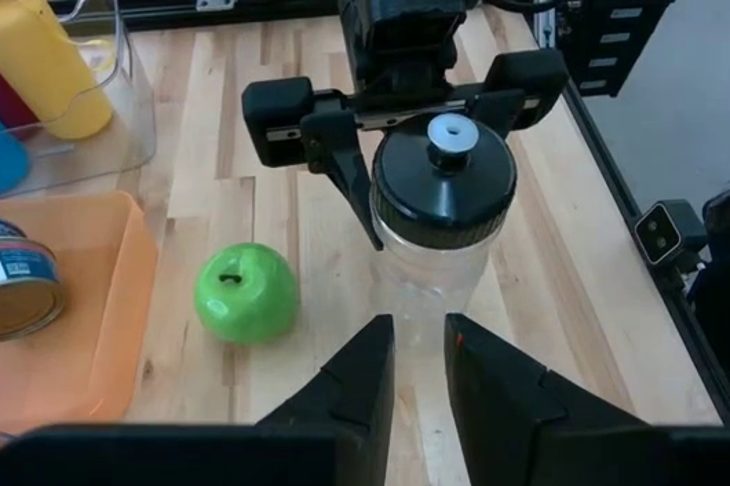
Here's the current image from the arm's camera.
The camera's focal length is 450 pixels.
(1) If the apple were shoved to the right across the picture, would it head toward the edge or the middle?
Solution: the middle
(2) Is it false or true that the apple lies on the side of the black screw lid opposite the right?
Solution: true
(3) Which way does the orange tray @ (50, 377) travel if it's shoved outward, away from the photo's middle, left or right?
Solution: left
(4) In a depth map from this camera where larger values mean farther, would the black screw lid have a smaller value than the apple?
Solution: yes
